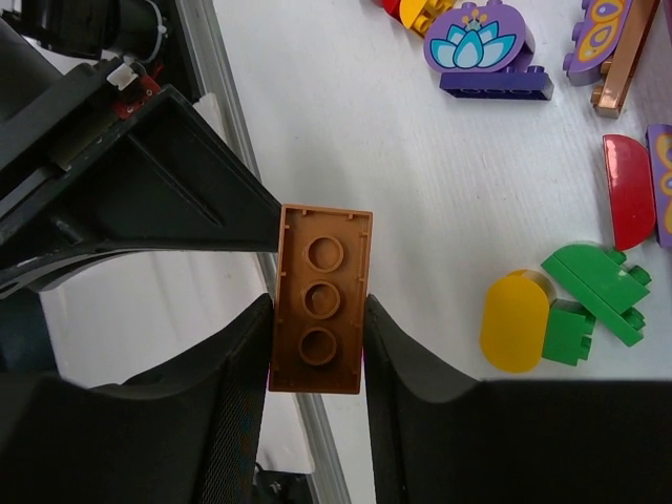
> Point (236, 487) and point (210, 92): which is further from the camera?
point (210, 92)
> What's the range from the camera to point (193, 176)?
164 mm
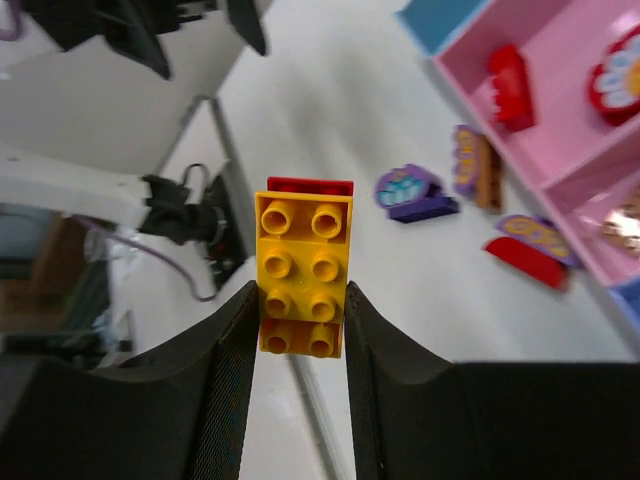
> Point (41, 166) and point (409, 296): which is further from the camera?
point (41, 166)
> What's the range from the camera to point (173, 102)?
823 mm
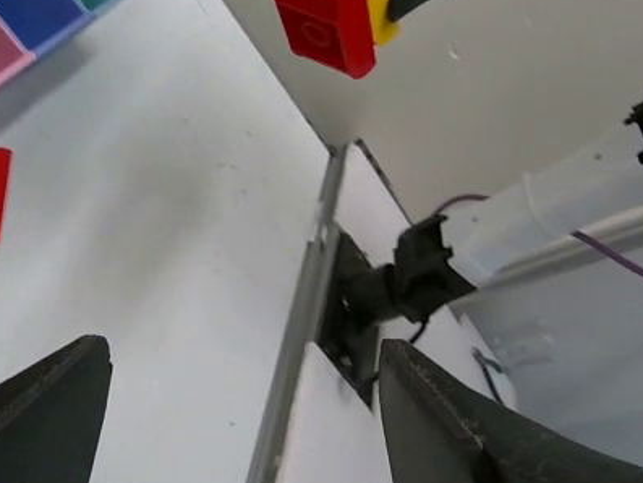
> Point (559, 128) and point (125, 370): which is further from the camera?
point (559, 128)
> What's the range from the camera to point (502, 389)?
1149 mm
